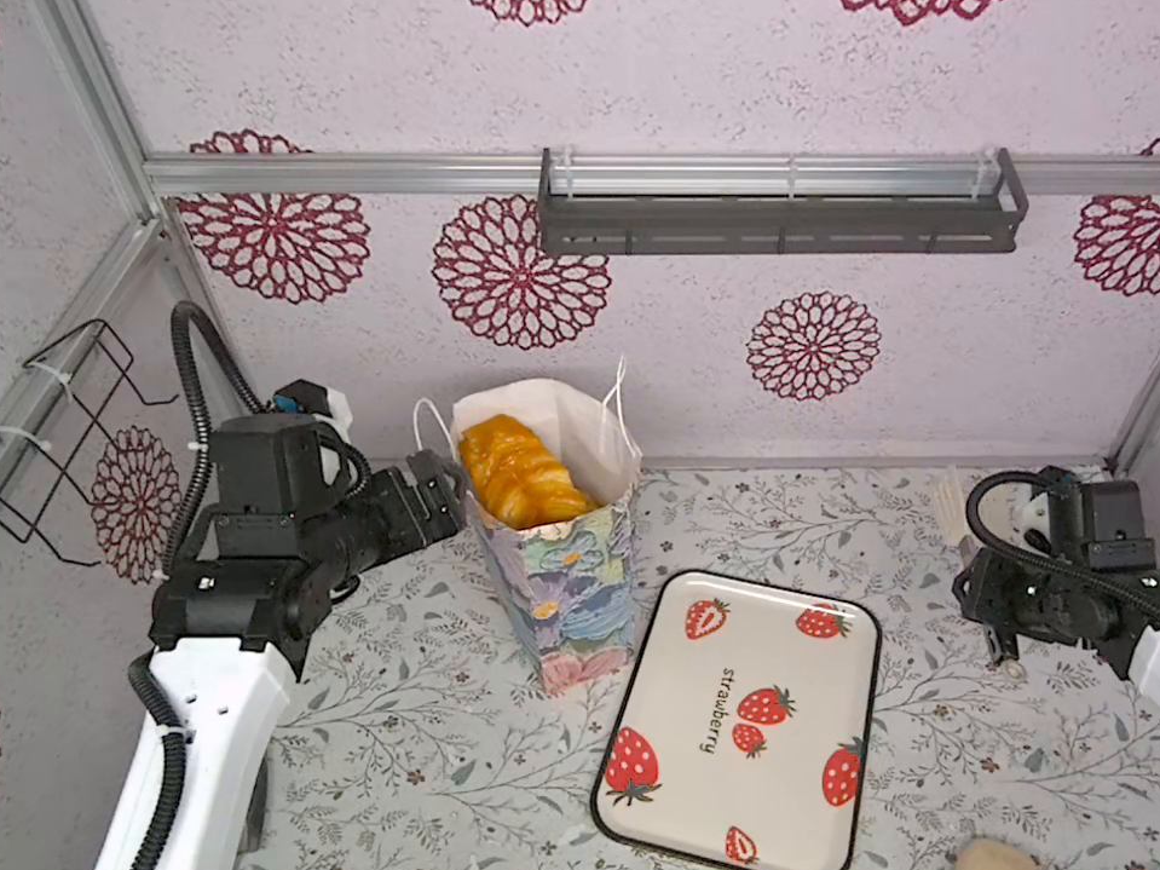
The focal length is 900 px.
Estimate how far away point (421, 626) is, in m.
1.079
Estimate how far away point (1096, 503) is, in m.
0.654
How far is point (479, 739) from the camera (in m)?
0.980
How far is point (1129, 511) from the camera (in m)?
0.653
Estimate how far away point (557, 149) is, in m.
0.927
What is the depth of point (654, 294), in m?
1.088
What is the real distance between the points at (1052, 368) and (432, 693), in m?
0.882
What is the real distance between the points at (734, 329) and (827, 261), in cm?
13.9
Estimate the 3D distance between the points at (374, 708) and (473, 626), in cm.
14.7
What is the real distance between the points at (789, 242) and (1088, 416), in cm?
58.7
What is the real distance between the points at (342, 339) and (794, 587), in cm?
64.3
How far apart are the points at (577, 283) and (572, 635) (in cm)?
42.8
